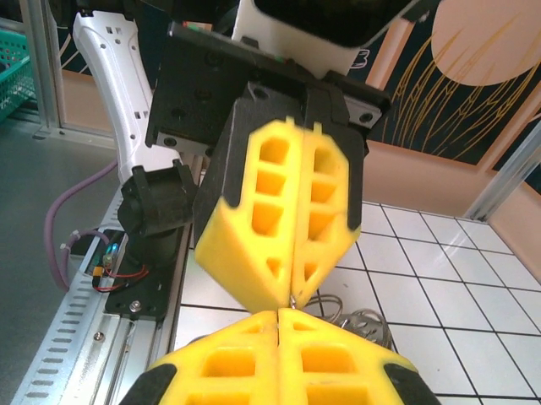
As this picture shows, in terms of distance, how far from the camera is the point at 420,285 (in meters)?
0.575

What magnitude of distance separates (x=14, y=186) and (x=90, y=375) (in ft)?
1.095

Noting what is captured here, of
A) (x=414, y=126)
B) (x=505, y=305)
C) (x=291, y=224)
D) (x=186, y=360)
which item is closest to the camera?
(x=186, y=360)

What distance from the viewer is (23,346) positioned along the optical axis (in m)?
0.343

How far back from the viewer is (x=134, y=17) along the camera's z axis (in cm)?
40.5

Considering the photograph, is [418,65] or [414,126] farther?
[414,126]

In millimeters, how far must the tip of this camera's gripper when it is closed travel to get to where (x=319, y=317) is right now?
400

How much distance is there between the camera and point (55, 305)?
1.257 feet

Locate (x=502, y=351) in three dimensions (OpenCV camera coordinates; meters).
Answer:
(0.358, 0.224, 0.509)

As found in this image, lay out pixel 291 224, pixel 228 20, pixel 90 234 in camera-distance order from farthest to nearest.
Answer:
1. pixel 90 234
2. pixel 228 20
3. pixel 291 224

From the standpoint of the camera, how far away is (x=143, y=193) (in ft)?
1.182

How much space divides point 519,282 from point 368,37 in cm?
74.9

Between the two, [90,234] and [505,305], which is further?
[505,305]

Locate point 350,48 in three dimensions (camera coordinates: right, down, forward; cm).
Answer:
(2.8, -5.5, 11.5)

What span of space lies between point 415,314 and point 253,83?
1.684 ft

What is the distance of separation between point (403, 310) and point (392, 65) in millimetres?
451

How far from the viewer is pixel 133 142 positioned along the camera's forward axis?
0.370 m

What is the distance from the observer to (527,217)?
0.768 m

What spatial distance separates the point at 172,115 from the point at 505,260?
0.804 meters

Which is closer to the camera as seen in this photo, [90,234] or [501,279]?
[90,234]

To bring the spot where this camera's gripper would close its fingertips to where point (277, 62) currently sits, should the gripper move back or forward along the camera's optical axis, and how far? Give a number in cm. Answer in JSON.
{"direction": "forward", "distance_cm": 3.2}

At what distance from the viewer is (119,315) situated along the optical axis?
15.42 inches

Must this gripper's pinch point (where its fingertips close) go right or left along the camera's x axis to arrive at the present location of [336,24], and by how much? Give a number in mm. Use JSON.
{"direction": "right", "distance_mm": 19}

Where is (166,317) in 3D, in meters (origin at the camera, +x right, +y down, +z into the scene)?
(-0.127, 0.137, 0.408)

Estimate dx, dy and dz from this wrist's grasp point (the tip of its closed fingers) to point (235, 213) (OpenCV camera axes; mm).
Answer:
(-12, -32, 5)

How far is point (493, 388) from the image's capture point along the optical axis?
1.484 feet

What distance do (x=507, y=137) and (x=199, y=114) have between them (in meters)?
0.848
